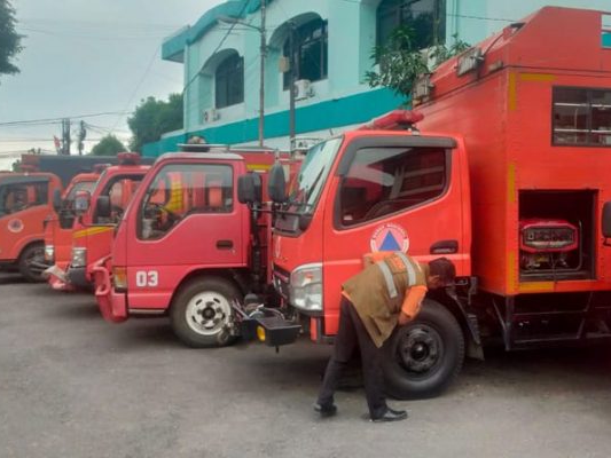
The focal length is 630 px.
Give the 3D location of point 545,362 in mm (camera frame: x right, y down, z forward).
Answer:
(2466, 1376, 6339)

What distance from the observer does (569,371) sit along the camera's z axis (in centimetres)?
601

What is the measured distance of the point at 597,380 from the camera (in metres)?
5.68

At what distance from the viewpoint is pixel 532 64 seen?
5.08m

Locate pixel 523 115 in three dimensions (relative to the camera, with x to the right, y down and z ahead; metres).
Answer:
(1.80, -0.94, 5.10)

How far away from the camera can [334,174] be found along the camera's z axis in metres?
5.17

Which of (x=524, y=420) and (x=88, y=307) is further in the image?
(x=88, y=307)

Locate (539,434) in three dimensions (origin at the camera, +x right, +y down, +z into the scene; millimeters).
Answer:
(1687, 1486, 4447)

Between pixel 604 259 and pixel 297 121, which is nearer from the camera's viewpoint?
pixel 604 259

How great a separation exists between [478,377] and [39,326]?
19.9 ft

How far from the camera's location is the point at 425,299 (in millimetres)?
5325

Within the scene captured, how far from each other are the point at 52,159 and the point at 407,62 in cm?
1081

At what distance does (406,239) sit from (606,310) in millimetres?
1950

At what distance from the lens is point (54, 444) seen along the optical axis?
14.9 ft

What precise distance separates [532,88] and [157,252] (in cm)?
437

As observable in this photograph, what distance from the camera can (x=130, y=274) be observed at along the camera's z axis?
7.16 metres

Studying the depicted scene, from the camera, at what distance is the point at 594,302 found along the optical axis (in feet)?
17.8

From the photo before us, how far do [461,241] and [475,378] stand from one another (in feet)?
4.68

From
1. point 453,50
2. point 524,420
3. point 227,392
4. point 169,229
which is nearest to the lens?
point 524,420

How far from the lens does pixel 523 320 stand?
536 cm

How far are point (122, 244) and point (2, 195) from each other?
734 cm

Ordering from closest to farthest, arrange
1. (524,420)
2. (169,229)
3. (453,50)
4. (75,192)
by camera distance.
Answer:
(524,420) < (169,229) < (453,50) < (75,192)

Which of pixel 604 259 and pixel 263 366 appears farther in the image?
pixel 263 366
